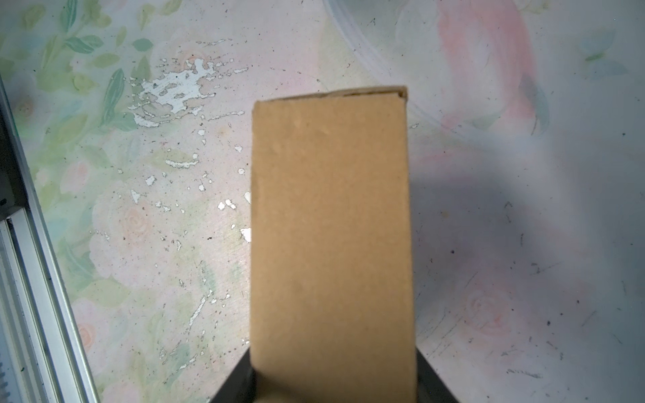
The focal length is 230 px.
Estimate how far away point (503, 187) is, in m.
0.210
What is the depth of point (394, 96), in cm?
6.6
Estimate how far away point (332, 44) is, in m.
0.242
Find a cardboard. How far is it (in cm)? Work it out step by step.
Location: (332, 308)
Opposite edges: (251, 249), (410, 244)
Size in pixels = √((410 - 251)² + (249 - 244)²) = 159 px
True size ≈ 4.7 cm
Depth = focal length · true size / size in pixels = 230 · 4.7 / 159 = 6.8 cm
